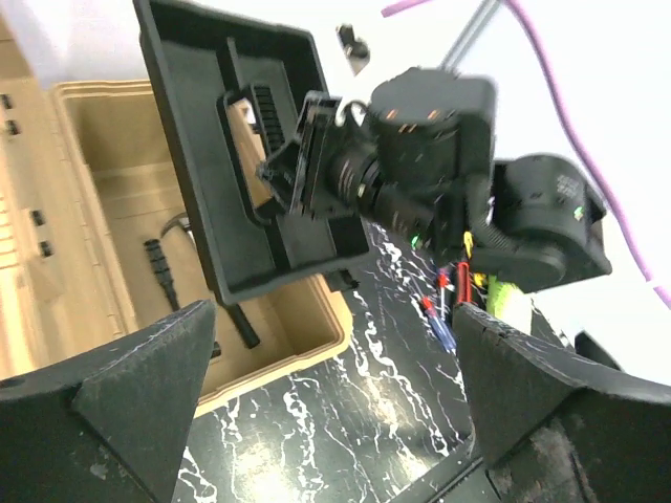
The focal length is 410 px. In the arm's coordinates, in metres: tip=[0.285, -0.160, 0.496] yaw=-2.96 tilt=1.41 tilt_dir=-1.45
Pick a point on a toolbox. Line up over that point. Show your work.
Toolbox: pixel (89, 188)
Where the gripper would land: (207, 442)
Offset right in the picture: about -0.188 m
Offset up in the picture: about 0.244 m
Picture right, in the arm's axes = (cos(yaw), sin(yaw)) = (cos(-2.96), sin(-2.96)) = (-0.984, -0.181)
Picture up, in the arm's axes = (-sin(yaw), cos(yaw)) = (0.181, -0.984)
Move = offset right * picture right + offset up * picture up = -0.188 * (-0.984, -0.181) + 0.244 * (0.181, -0.984) = (0.229, -0.206) m
Goal = tip + move = (0.285, -0.160) + (0.229, -0.206) = (0.514, -0.366) m
Distance to move = sqrt(0.229^2 + (-0.206)^2) = 0.308 m
Lined up before moving (within 0.02 m)? 0.308 >= 0.02, so no
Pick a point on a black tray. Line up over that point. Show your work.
Black tray: pixel (208, 58)
Where the gripper would land: (207, 442)
Offset right in the picture: about -0.083 m
Offset up in the picture: about 0.338 m
Picture right, in the arm's axes = (cos(yaw), sin(yaw)) = (cos(-2.96), sin(-2.96)) = (-0.984, -0.181)
Picture up, in the arm's axes = (-sin(yaw), cos(yaw)) = (0.181, -0.984)
Move = offset right * picture right + offset up * picture up = -0.083 * (-0.984, -0.181) + 0.338 * (0.181, -0.984) = (0.143, -0.318) m
Goal = tip + move = (0.285, -0.160) + (0.143, -0.318) = (0.428, -0.478) m
Distance to move = sqrt(0.143^2 + (-0.318)^2) = 0.349 m
Lined up before moving (within 0.02 m)? 0.349 >= 0.02, so no
